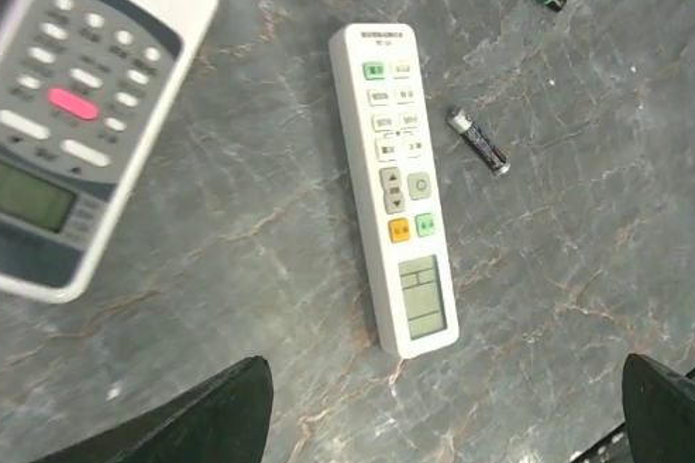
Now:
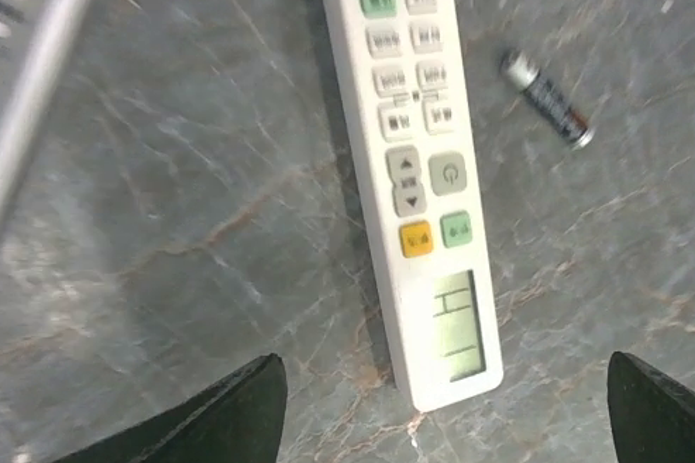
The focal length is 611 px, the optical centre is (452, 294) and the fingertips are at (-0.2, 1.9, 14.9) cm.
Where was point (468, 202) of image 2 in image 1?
[432, 206]
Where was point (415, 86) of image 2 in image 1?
[397, 126]
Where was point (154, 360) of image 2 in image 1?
[211, 319]
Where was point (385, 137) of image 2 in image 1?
[379, 159]
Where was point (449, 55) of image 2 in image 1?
[418, 106]
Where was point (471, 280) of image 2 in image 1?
[435, 261]
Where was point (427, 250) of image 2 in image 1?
[407, 238]
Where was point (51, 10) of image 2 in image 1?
[172, 70]
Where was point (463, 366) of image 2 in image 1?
[431, 325]
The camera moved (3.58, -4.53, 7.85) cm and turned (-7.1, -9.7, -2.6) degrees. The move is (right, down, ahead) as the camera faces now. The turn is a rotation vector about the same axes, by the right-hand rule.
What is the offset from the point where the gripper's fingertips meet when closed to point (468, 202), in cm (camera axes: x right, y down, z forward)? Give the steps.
In image 1: (432, 206)
Lens distortion: small
Without the rotation = (432, 206) rotated by (7.1, 9.7, 2.6) degrees = (543, 127)
Disparity in x = 543 - 468 = 75 px
Pixels from centre = 543 - 452 = 91 px
Depth = (focal length * move right - pixels from centre * move ahead) / disparity = (611 * 3.58 - 91 * 7.85) / 75 = (2187.38 - 714.35) / 75 = 1473.03 / 75 = 19.6 cm
Right of the camera = (x - centre x) * depth / focal length = (468 - 452) * 19.6 / 611 = 0.5 cm
Down from the camera = (y - centre y) * depth / focal length = (202 - 294) * 19.6 / 611 = -3.0 cm
Offset = (right, down, depth) - fingertips = (0.5, -3.0, 19.6) - (-0.2, 1.9, 14.9) = (0.7, -4.9, 4.7) cm
Would the fingertips close on that exact spot? no
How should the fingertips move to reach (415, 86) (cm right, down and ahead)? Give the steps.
In image 1: (397, 126)
Lens distortion: small
Without the rotation = (397, 126) rotated by (7.1, 9.7, 2.6) degrees = (510, 41)
Disparity in x = 510 - 415 = 95 px
Pixels from centre = 510 - 452 = 58 px
Depth = (focal length * move right - pixels from centre * move ahead) / disparity = (611 * 3.58 - 58 * 7.85) / 95 = (2187.38 - 455.3) / 95 = 1732.08 / 95 = 18.2 cm
Right of the camera = (x - centre x) * depth / focal length = (415 - 452) * 18.2 / 611 = -1.1 cm
Down from the camera = (y - centre y) * depth / focal length = (86 - 294) * 18.2 / 611 = -6.2 cm
Offset = (right, down, depth) - fingertips = (-1.1, -6.2, 18.2) - (-0.2, 1.9, 14.9) = (-0.9, -8.1, 3.3) cm
Would the fingertips close on that exact spot? no
